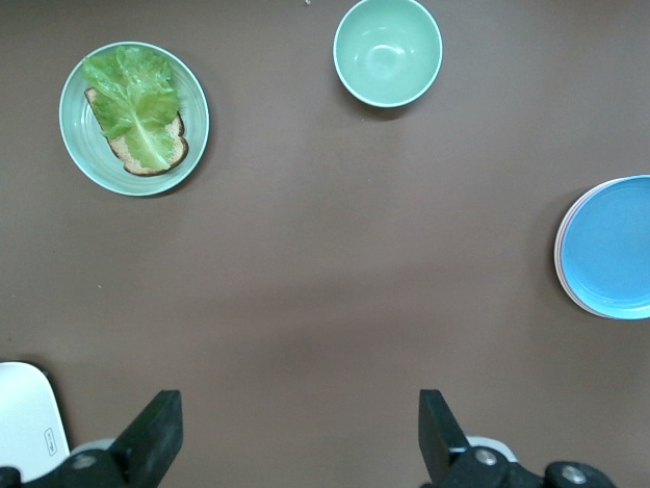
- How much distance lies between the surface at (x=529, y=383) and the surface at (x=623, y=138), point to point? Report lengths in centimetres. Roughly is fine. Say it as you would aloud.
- Thirty-seven centimetres.
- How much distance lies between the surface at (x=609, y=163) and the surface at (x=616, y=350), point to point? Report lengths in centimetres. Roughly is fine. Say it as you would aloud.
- Twenty-seven centimetres.
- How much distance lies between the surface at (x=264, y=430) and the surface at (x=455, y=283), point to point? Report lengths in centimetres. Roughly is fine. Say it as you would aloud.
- Thirty-six centimetres.
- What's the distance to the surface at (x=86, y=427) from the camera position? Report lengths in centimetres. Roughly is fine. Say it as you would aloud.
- Sixty-one centimetres.
